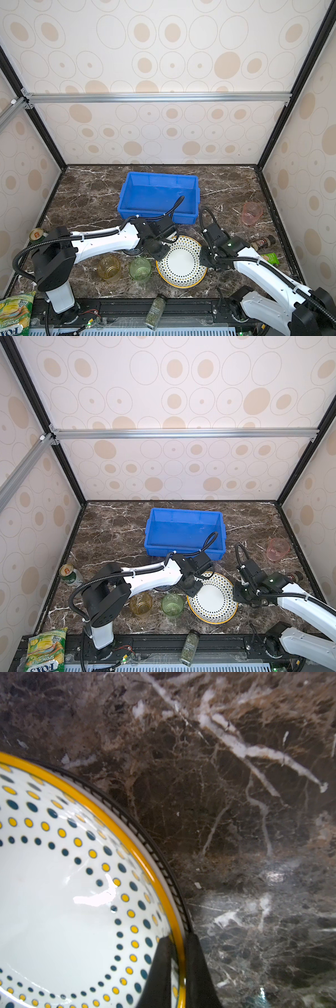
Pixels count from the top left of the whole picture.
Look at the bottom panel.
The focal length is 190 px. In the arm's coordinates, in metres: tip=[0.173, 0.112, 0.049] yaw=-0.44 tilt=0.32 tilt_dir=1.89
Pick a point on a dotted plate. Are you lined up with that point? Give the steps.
Dotted plate: at (27, 889)
Where the gripper would land: (177, 946)
Error right in the picture ≈ -0.108 m
Error up in the picture ≈ 0.010 m
Picture right, in the arm's axes = (cos(yaw), sin(yaw)) = (cos(-0.44), sin(-0.44)) = (0.905, -0.426)
Picture up, in the arm's axes = (-sin(yaw), cos(yaw)) = (0.426, 0.905)
Move = error right * picture right + error up * picture up = -0.108 * (0.905, -0.426) + 0.010 * (0.426, 0.905) = (-0.093, 0.055) m
Target = tip + move = (0.173, 0.112) + (-0.093, 0.055) = (0.080, 0.167) m
Length of the move = sqrt((-0.093)^2 + 0.055^2) = 0.108 m
Lined up (within 0.02 m)? 0.108 >= 0.02, so no
